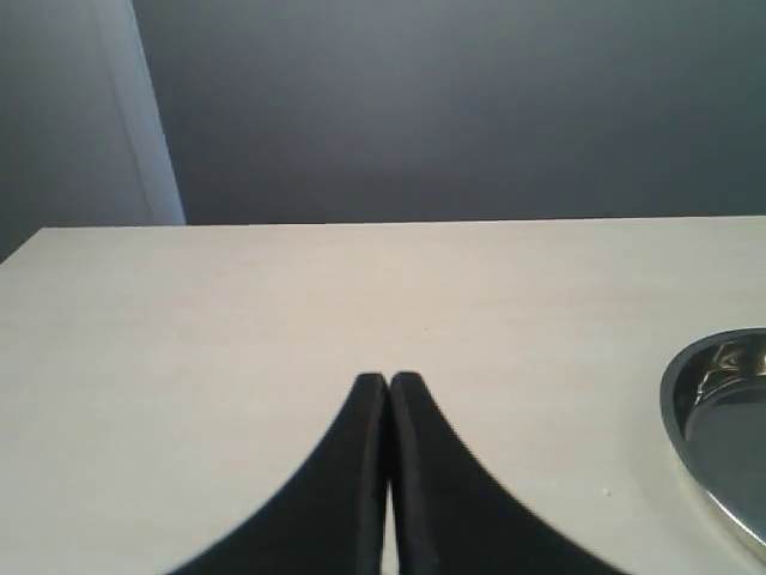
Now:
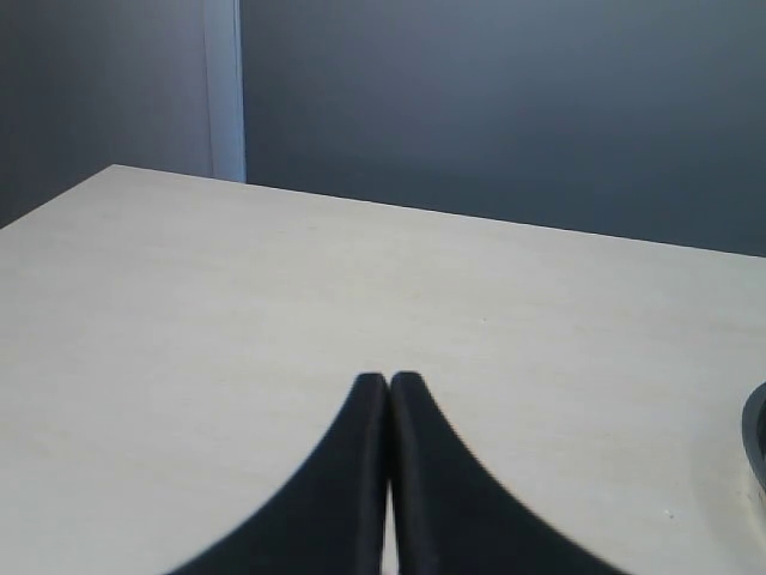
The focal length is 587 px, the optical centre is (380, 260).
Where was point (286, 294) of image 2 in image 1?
[237, 337]
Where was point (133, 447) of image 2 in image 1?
[106, 524]
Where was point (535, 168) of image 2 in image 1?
[466, 158]
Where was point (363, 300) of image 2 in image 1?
[311, 329]
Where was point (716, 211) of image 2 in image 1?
[640, 172]
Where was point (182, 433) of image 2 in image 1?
[151, 500]
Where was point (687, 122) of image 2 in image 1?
[599, 94]
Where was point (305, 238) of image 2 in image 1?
[249, 274]
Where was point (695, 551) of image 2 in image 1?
[634, 523]
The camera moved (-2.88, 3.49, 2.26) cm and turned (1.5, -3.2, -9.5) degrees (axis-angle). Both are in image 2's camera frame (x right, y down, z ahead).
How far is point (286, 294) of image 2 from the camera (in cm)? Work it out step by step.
Match in image 1: (237, 337)
Lens distortion: small
Without the rotation = (237, 337) rotated by (-1.5, 3.2, 9.5) degrees = (259, 330)
Disparity in y = 330 − 294 = 36 px
Pixels from centre = 330 − 260 = 70 px
Depth = (focal length × move down − pixels from centre × move ahead) ÷ disparity = (587 × 3.49 − 70 × 2.26) ÷ 36 = (2048.63 − 158.2) ÷ 36 = 1890.43 ÷ 36 = 52.5 cm
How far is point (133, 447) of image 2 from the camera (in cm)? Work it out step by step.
Match in image 1: (106, 524)
Lens distortion: small
Without the rotation = (106, 524) rotated by (-1.5, 3.2, 9.5) degrees = (102, 490)
Disparity in y = 490 − 447 = 43 px
Pixels from centre = 490 − 260 = 230 px
Depth = (focal length × move down − pixels from centre × move ahead) ÷ disparity = (587 × 3.49 − 230 × 2.26) ÷ 43 = (2048.63 − 519.8) ÷ 43 = 1528.83 ÷ 43 = 35.6 cm
